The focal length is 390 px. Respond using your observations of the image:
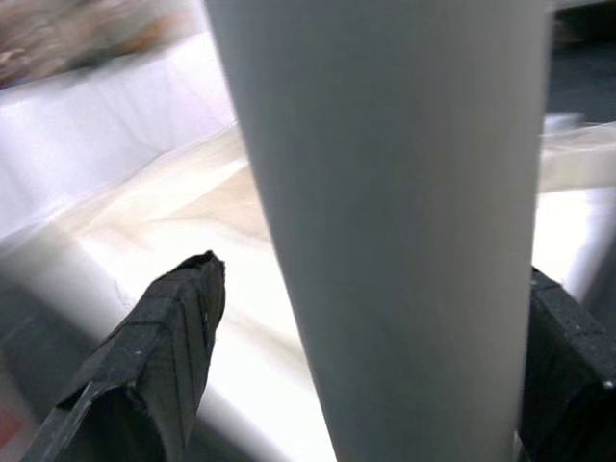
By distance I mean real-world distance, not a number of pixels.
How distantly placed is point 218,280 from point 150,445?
0.040 metres

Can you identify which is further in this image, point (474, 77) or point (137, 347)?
point (137, 347)

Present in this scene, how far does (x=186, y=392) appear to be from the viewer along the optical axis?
0.073 meters

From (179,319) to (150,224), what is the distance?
1.041 feet

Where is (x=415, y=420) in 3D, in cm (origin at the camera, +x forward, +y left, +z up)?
(6.0, -1.7, -3.0)

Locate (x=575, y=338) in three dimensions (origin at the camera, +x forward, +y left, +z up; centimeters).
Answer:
(6.4, -4.4, -1.9)

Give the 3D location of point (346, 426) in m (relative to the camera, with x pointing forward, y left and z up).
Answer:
(0.066, -0.006, -0.034)

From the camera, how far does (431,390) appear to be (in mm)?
58

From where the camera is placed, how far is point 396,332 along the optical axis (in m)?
0.053

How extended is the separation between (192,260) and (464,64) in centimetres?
7.4

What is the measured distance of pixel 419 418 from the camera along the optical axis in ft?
0.197

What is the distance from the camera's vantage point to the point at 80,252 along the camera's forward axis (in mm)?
370

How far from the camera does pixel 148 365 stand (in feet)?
0.198

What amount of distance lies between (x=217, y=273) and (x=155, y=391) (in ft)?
0.118

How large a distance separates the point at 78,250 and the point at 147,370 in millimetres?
369

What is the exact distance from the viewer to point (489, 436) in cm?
6.6

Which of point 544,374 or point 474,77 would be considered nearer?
point 474,77

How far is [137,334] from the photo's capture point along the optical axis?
0.066m

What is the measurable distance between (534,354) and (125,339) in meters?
0.072

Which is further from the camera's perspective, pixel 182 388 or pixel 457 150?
pixel 182 388

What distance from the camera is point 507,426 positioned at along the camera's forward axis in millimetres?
69
